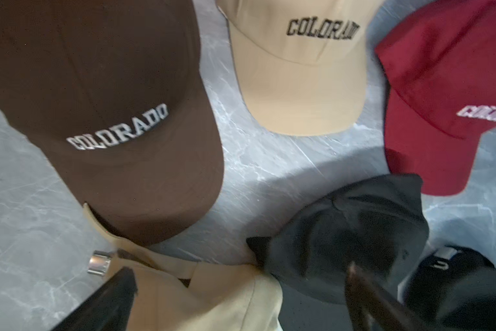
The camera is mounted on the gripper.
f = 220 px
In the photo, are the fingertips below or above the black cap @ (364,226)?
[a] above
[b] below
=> b
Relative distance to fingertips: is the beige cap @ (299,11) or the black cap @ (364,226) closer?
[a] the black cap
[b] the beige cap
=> a
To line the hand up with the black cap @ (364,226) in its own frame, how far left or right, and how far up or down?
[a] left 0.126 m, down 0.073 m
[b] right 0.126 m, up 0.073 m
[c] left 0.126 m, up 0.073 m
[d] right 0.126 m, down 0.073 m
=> d
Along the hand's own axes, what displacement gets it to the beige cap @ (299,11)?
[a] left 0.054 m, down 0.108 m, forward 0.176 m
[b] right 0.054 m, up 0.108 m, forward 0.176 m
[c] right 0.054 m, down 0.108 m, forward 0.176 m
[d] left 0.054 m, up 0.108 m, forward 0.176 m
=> b
